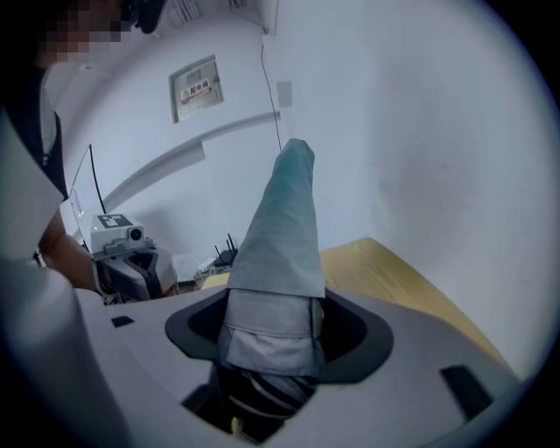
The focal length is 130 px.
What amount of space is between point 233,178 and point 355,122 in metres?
0.95

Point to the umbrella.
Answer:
[281,255]

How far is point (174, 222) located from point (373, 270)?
1.67 m

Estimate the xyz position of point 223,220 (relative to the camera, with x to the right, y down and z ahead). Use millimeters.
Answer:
(-550, -15, 1235)

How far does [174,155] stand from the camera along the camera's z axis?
985 millimetres

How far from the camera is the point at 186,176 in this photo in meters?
1.07

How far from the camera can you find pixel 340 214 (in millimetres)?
600

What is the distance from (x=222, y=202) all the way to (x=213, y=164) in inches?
13.01

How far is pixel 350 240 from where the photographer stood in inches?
22.36

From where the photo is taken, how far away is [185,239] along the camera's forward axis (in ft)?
4.21

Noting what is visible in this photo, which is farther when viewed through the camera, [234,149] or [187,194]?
[187,194]

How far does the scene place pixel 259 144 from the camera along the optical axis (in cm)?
95.3

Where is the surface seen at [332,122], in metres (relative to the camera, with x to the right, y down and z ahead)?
(0.208, -0.398, 0.436)

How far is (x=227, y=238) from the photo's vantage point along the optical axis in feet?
4.24

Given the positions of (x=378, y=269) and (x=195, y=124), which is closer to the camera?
(x=378, y=269)

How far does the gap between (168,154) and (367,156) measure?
1.47m

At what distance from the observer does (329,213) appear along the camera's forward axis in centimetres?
72.3

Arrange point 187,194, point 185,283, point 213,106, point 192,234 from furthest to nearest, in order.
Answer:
point 185,283 → point 192,234 → point 187,194 → point 213,106
